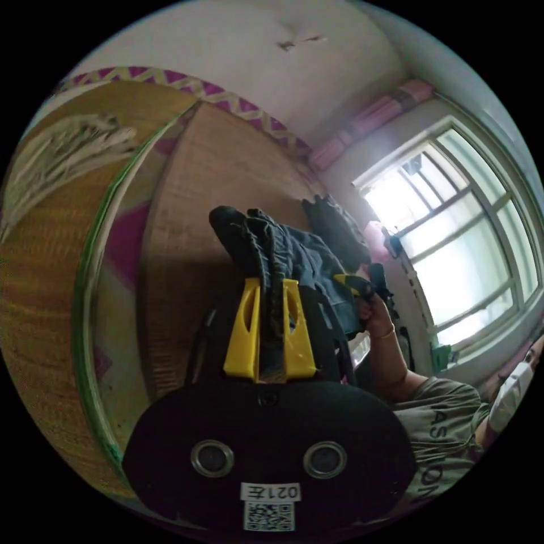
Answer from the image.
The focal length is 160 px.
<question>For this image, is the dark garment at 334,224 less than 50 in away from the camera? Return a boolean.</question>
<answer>True</answer>
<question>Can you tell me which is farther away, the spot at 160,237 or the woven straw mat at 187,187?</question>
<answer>The woven straw mat at 187,187</answer>
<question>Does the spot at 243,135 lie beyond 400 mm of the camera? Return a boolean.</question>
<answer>True</answer>
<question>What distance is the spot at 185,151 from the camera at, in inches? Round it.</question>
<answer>16 in</answer>
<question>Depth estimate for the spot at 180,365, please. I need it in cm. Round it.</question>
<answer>20 cm</answer>
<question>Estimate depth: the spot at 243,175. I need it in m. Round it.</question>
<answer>0.60 m</answer>
